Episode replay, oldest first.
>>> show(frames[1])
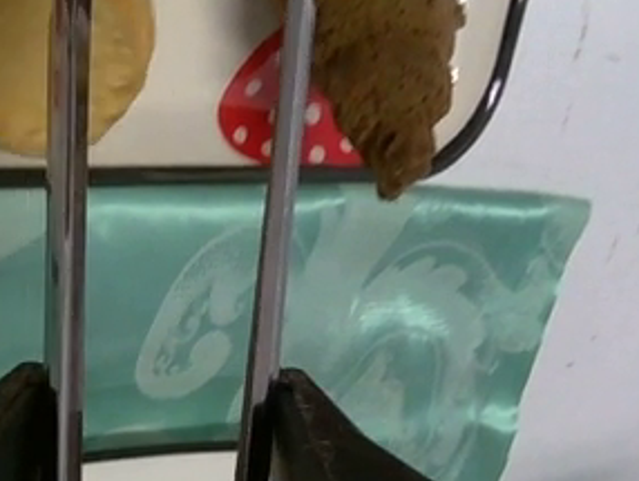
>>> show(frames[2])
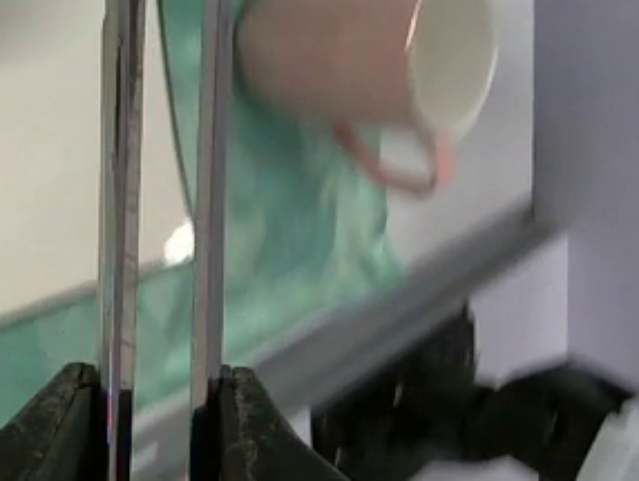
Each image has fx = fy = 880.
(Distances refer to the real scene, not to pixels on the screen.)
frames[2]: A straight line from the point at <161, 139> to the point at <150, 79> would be 2.8 centimeters long.
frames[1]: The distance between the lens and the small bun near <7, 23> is 20.5 centimeters.
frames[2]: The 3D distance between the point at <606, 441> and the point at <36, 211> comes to 35.7 centimeters.
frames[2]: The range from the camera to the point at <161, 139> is 40.6 centimeters.
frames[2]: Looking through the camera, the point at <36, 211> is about 35.7 centimeters away.
